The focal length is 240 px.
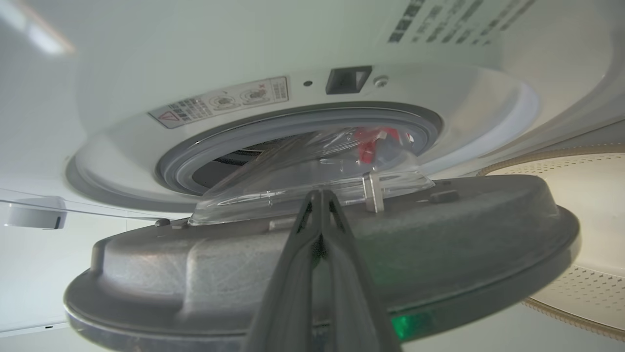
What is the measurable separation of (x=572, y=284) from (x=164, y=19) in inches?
23.00

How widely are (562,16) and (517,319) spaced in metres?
0.596

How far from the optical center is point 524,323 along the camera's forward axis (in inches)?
17.76

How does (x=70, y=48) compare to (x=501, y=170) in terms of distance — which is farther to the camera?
(x=501, y=170)

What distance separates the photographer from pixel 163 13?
0.071 m

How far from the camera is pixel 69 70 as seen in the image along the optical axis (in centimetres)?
8.5

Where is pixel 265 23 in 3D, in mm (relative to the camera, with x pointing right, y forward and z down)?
(-15, 78, -56)

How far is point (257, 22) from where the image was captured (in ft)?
0.255

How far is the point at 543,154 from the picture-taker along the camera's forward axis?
28.7 centimetres

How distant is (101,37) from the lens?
0.075m

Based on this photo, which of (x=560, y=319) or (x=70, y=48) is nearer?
(x=70, y=48)

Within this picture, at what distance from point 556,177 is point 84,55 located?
1.570 feet

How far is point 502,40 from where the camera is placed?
91mm

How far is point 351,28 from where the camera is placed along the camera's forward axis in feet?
0.273

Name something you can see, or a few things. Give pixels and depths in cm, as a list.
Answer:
- washing machine (244,38): 8.2 cm
- cream basket (576,284): 35.8 cm

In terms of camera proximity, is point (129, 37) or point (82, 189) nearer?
point (129, 37)

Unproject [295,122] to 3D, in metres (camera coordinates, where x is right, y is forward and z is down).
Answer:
(-0.011, 0.161, -0.048)

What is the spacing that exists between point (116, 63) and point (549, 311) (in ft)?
2.091
